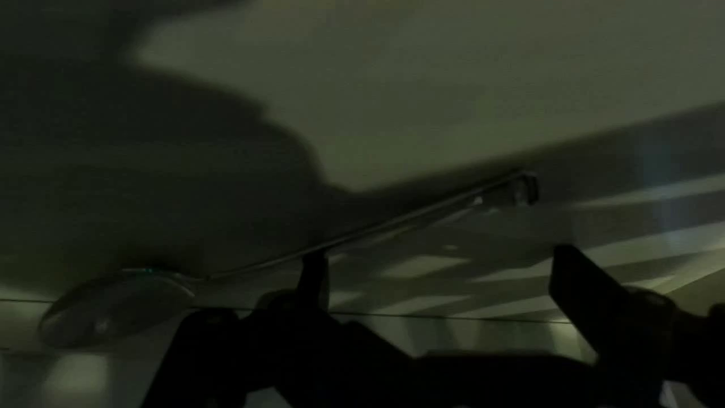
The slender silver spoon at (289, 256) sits 15.5 centimeters from the camera.
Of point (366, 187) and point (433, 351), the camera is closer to point (366, 187).
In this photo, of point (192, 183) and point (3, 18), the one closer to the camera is point (3, 18).
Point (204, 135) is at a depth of 10.0 centimeters.
